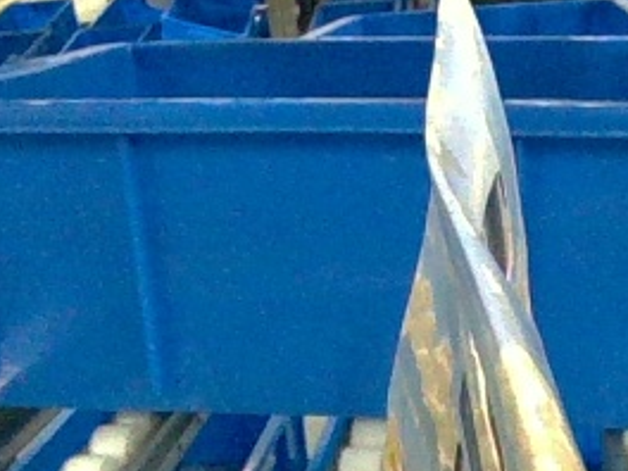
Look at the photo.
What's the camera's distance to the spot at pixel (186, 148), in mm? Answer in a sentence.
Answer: Relative to the camera, the spot at pixel (186, 148) sits at a depth of 499 millimetres.
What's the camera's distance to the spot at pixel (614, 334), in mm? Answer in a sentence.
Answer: Relative to the camera, the spot at pixel (614, 334) sits at a depth of 469 millimetres.
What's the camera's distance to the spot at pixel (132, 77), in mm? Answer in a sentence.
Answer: Relative to the camera, the spot at pixel (132, 77) sits at a depth of 805 millimetres.
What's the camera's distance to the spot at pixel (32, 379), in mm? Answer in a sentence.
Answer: Relative to the camera, the spot at pixel (32, 379) sits at a depth of 576 millimetres.
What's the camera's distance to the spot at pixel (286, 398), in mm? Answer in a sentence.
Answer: Relative to the camera, the spot at pixel (286, 398) sits at a depth of 539 millimetres.
